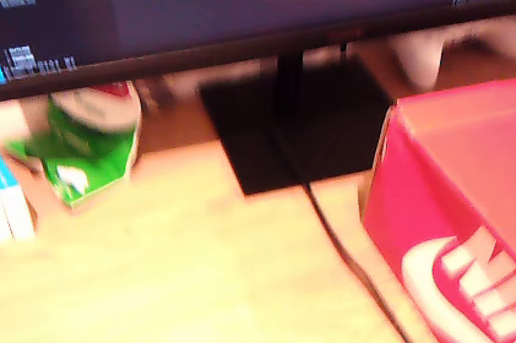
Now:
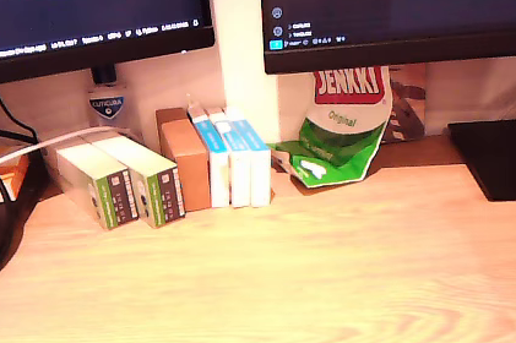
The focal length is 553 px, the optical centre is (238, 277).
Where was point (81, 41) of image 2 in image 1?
out of view
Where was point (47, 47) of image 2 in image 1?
out of view
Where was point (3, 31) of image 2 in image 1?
out of view
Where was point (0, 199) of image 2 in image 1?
out of view
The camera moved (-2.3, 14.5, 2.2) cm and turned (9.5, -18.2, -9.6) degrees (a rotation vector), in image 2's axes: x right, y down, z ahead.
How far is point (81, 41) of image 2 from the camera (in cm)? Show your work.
Same point in image 1: out of view, so can't triangulate
Depth by eye ~ 45.5 cm
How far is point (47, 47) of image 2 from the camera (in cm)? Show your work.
Same point in image 1: out of view, so can't triangulate
Depth by eye ~ 44.5 cm
